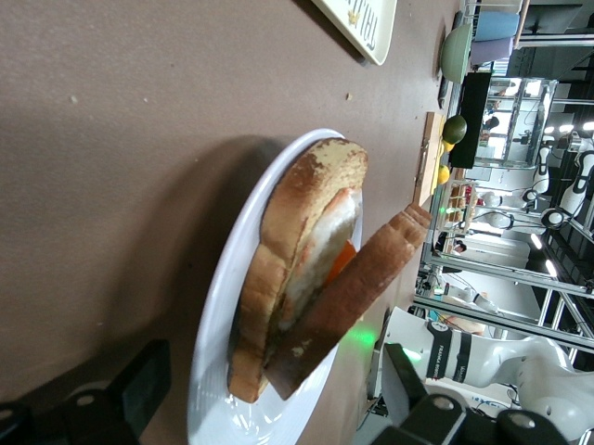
What vertical direction in the picture is the plate @ (227, 412) from the egg toast @ (292, 233), up or down? Down
Which side should the plate @ (227, 412) be moved toward, right or left in this photo, to come in line with the gripper? Right
Hey, if I nudge the gripper 1cm forward, are the fingertips going to end up past the plate @ (227, 412)? Answer yes or no. No
